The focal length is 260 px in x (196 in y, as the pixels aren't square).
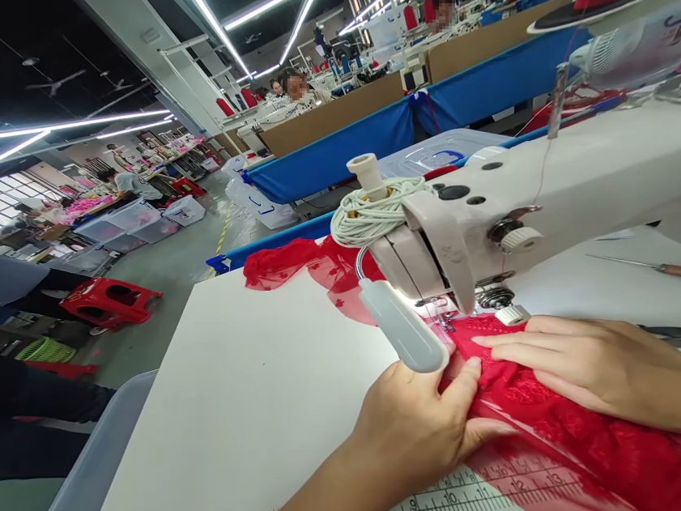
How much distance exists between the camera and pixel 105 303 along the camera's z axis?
6.256 feet

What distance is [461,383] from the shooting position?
8.68 inches

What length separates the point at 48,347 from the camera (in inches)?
81.88

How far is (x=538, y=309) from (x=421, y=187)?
248 millimetres

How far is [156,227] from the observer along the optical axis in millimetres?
3557

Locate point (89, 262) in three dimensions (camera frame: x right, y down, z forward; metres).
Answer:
(-3.827, 0.137, 3.911)

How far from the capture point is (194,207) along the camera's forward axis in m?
3.686

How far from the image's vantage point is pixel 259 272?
530 mm

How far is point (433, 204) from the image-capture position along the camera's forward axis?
0.142m

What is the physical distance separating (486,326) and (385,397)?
14.6cm

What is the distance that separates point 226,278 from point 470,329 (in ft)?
1.655

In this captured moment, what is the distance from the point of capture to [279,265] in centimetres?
52.3

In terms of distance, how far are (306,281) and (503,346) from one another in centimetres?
31.8

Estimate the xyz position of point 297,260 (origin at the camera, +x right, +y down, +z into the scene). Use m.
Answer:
(-0.085, 0.013, 0.512)

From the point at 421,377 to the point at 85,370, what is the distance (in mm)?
2816

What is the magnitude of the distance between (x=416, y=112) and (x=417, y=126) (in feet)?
0.378

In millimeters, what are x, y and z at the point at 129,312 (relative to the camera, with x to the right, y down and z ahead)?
(-1650, 590, 1982)

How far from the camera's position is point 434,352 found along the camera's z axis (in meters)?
0.138
